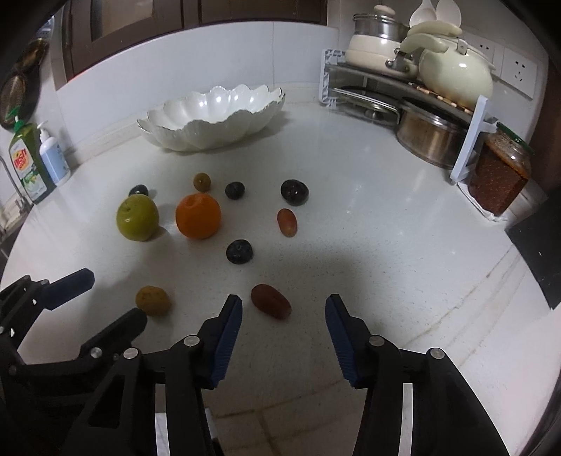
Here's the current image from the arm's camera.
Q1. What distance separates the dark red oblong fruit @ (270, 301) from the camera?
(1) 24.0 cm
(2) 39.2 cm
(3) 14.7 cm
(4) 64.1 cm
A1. 3

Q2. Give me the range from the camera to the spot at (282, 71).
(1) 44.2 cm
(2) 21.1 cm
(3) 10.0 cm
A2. 1

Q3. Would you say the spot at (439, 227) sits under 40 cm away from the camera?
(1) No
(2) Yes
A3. 2

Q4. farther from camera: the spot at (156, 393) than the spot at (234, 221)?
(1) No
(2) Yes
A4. 1

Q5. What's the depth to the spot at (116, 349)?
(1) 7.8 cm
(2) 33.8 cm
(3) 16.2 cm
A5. 1

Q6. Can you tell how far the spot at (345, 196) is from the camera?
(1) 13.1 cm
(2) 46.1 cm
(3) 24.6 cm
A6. 3

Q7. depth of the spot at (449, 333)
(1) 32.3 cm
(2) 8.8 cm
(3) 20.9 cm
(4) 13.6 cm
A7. 4

